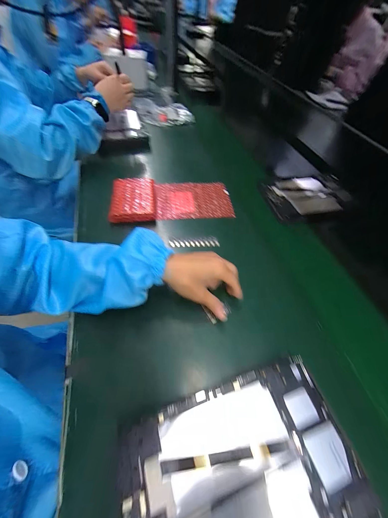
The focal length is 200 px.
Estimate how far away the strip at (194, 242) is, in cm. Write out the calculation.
Opposite edges: (168, 244), (219, 242)
Physical size ≈ 10.3 cm
Size in the image = √((219 - 168)² + (244 - 242)²) = 51 px
Distance = focal length × physical size / size in the image = 200 × 10.3 / 51 = 40.4 cm
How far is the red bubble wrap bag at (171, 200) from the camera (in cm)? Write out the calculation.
Opposite edges: (109, 203), (230, 198)
Physical size ≈ 28.0 cm
Size in the image = √((230 - 109)² + (203 - 198)²) = 121 px
Distance = focal length × physical size / size in the image = 200 × 28.0 / 121 = 46.3 cm
